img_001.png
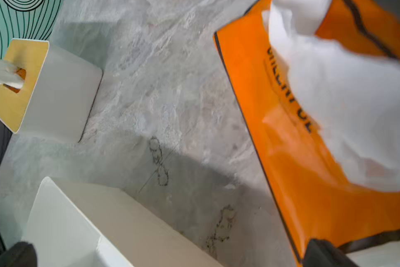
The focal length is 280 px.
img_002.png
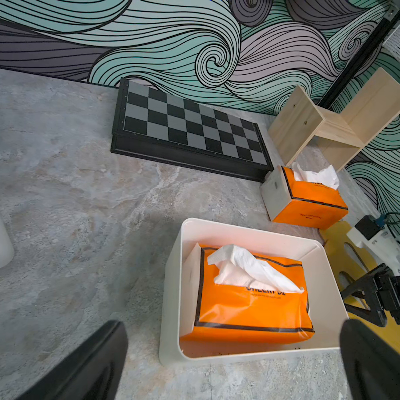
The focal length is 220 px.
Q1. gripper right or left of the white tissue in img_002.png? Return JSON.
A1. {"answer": "left"}

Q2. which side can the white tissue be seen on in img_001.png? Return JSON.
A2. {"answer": "right"}

